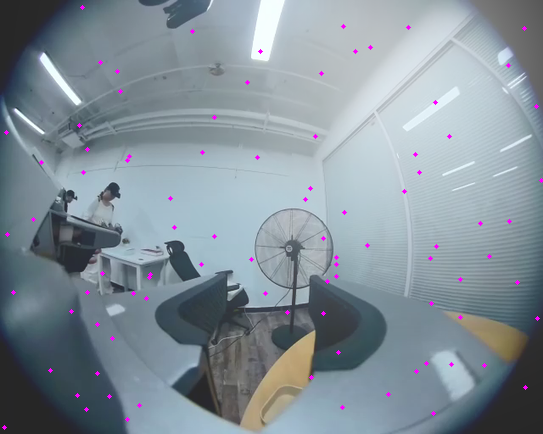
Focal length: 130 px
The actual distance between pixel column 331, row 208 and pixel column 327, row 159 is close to 0.73 m.
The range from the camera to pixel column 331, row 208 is 1.60 m.
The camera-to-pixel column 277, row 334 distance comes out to 1.07 m.
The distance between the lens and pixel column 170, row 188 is 1.58 m.
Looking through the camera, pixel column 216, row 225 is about 1.64 m away.
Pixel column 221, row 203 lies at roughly 1.70 m from the camera.
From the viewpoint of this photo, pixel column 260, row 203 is 1.80 m away.
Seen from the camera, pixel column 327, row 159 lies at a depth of 1.70 m.
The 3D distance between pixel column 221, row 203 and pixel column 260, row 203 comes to 0.53 m.
